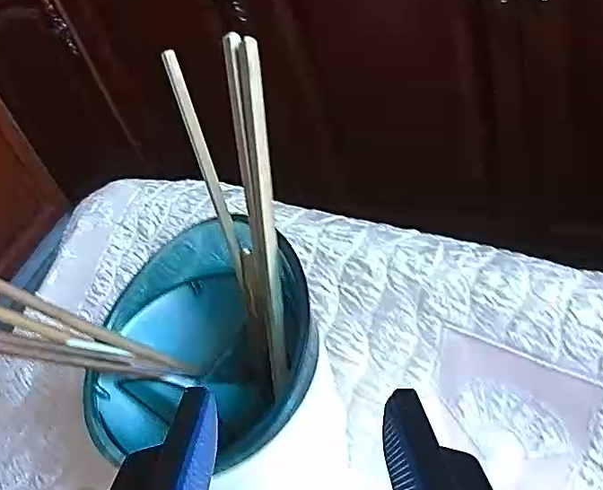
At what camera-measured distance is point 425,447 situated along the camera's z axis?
0.097 m

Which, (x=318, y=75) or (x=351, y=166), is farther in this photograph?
(x=351, y=166)

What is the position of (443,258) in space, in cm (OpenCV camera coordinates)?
(8.3, 0.8, 31.8)

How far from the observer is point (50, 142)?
1.260 meters

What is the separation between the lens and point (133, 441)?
24.4 cm

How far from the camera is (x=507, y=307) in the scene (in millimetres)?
289

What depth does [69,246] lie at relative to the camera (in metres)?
0.468

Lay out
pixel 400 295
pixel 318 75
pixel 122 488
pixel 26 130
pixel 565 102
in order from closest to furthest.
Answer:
1. pixel 122 488
2. pixel 400 295
3. pixel 565 102
4. pixel 318 75
5. pixel 26 130

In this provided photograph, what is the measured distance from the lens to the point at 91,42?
0.958 metres

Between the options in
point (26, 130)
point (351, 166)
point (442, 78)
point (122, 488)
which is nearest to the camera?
point (122, 488)

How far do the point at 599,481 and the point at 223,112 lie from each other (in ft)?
2.873

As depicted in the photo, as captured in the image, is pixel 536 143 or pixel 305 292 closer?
pixel 305 292

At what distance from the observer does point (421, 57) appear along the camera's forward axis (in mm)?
747

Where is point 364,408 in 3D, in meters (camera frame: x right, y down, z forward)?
(0.038, 0.097, 0.318)

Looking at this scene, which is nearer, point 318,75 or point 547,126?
point 547,126

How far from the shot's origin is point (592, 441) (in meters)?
0.252

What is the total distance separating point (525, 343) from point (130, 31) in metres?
0.875

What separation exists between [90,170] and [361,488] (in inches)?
46.64

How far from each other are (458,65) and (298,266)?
0.611 meters

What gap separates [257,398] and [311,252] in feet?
0.379

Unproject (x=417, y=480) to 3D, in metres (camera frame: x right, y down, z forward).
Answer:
(0.020, 0.041, 0.089)

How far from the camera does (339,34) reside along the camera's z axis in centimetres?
77.0

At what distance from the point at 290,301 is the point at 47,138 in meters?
1.222
